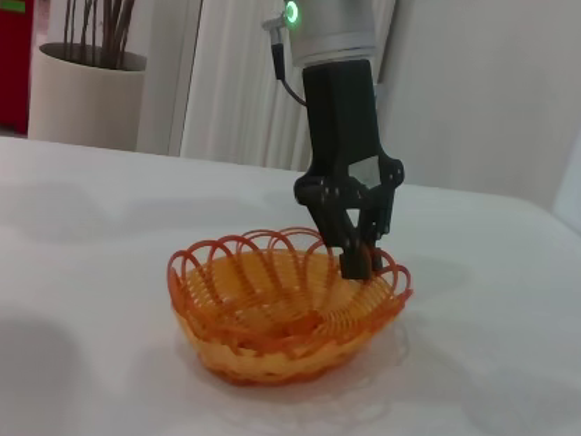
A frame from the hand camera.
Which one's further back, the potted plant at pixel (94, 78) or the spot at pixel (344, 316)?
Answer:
The potted plant at pixel (94, 78).
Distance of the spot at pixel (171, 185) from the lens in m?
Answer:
Approx. 0.80 meters.
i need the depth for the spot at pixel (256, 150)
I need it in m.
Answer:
Approx. 1.89 meters.
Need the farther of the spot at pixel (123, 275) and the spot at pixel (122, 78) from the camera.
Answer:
The spot at pixel (122, 78).
